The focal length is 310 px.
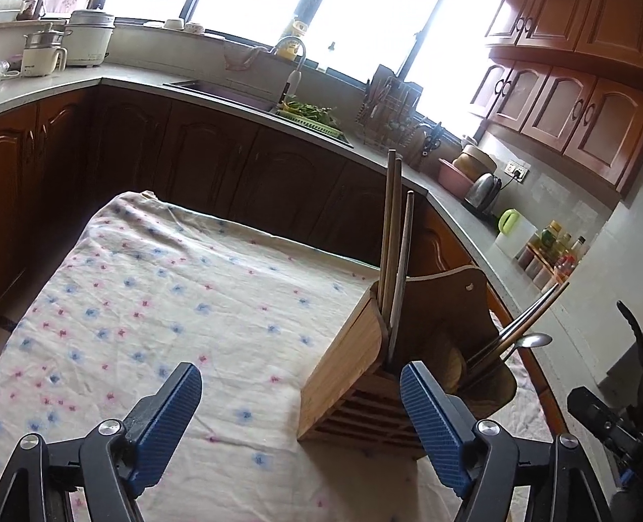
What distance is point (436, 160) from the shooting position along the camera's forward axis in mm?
1600

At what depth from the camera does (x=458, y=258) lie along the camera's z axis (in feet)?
3.07

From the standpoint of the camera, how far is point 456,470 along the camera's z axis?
0.209 ft

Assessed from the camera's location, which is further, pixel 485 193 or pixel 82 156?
pixel 485 193

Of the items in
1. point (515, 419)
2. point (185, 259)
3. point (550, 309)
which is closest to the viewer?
point (185, 259)

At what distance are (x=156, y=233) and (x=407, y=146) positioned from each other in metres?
1.43

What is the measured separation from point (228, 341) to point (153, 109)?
109.2cm

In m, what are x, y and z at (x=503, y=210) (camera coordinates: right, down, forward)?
(0.986, -0.285, 1.469)

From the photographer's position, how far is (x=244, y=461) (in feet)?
0.67

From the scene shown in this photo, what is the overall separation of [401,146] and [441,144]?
0.943ft

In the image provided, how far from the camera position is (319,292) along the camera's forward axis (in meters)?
0.43

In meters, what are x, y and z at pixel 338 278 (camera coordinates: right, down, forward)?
(0.026, 0.026, 0.471)

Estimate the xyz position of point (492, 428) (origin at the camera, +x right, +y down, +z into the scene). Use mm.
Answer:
(50, 46, 69)

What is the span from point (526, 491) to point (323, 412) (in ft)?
1.19

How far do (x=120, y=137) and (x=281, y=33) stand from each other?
0.95 metres

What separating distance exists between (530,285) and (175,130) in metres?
1.40

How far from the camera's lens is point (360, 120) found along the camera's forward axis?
1.43 metres

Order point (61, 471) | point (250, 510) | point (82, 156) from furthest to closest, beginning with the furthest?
point (82, 156) > point (250, 510) > point (61, 471)

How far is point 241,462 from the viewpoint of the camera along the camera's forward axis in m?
0.20

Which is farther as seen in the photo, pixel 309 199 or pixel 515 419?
pixel 309 199

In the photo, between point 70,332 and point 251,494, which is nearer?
point 251,494

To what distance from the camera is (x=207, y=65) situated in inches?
52.24

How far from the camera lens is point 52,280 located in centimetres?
23.7
